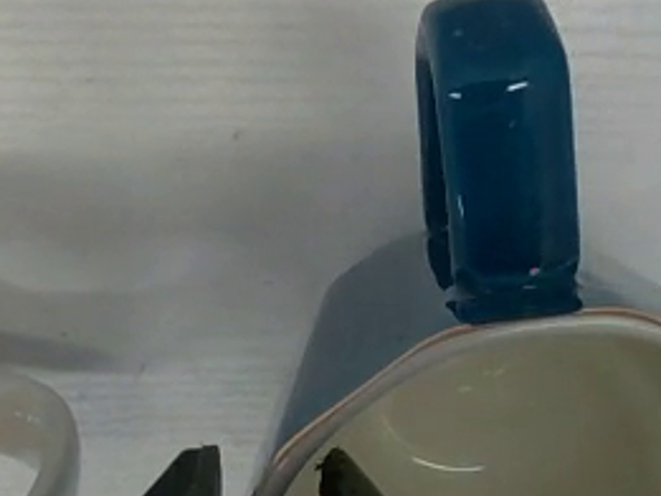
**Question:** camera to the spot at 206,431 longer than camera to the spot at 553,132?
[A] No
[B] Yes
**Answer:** B

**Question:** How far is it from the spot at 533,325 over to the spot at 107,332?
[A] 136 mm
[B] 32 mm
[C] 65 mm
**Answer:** A

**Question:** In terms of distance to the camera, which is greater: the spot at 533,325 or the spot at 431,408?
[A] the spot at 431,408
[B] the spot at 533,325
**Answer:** A

